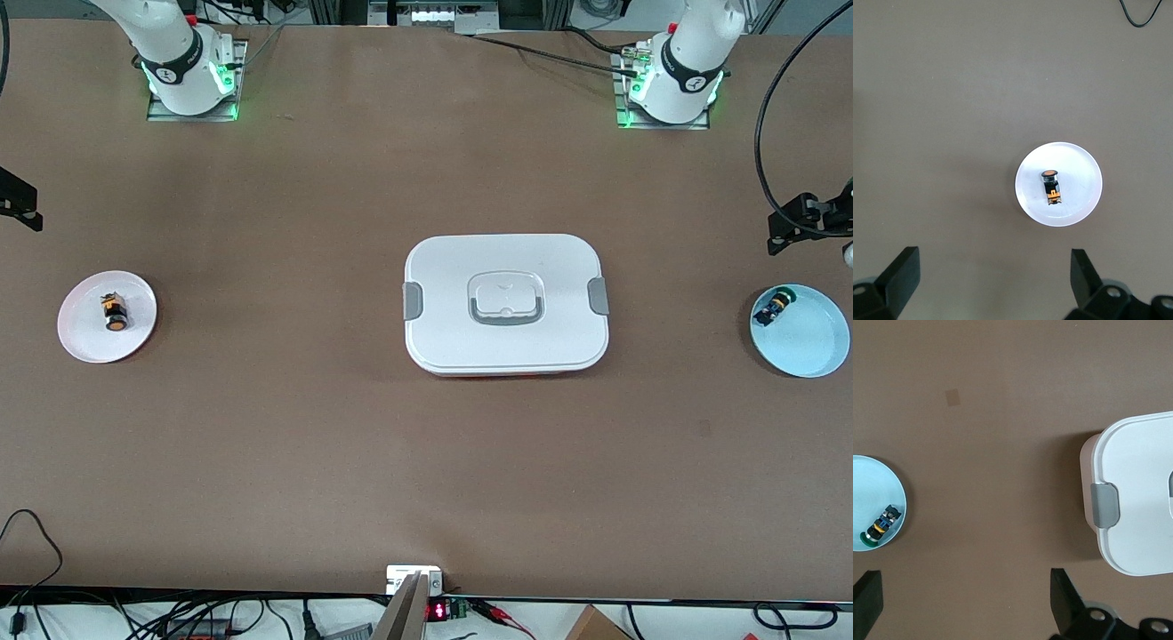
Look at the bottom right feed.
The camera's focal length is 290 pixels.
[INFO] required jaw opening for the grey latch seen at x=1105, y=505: 36 mm.
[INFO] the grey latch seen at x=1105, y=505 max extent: 62 mm.
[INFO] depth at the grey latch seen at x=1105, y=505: 401 mm.
